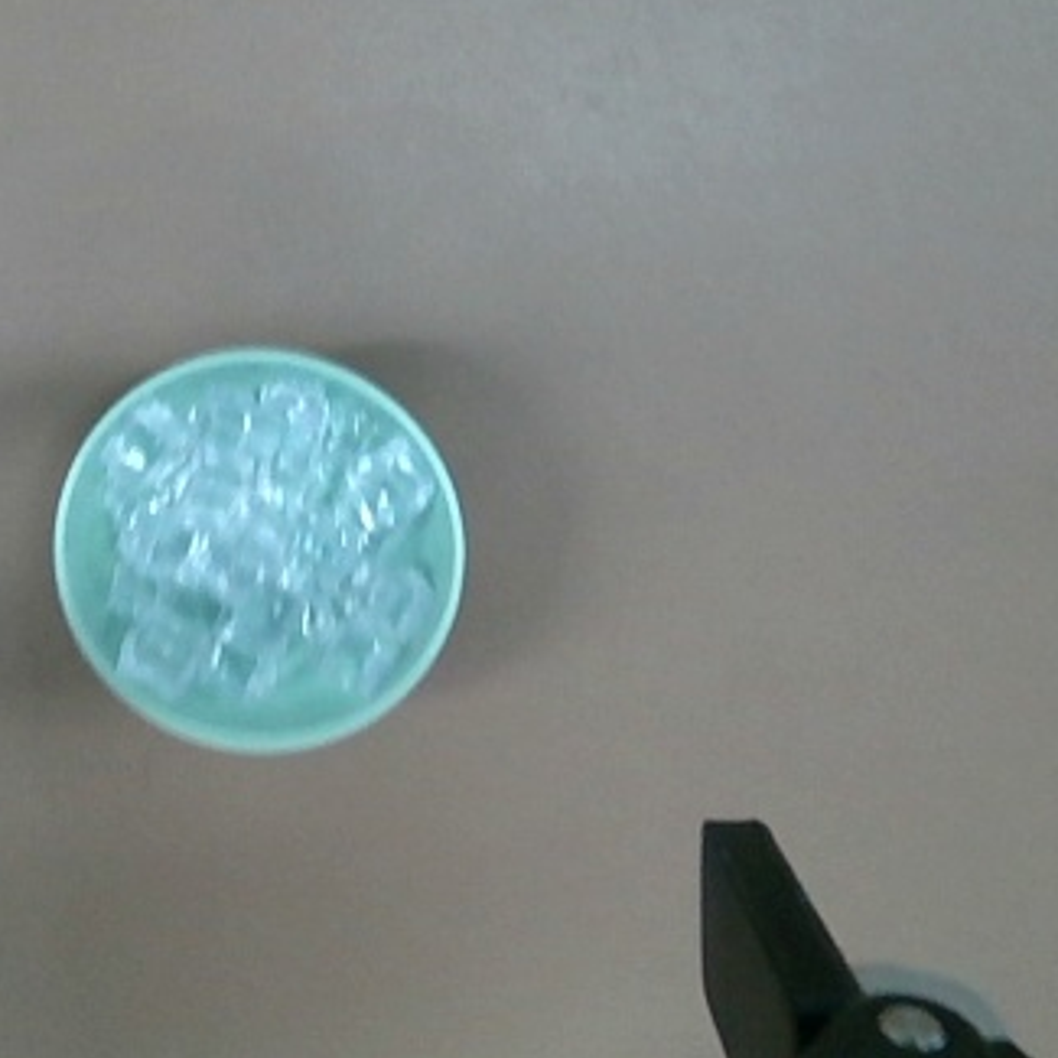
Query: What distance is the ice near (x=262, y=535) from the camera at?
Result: 425 mm
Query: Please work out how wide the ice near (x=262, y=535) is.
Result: 99 mm
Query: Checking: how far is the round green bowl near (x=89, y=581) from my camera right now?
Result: 422 mm
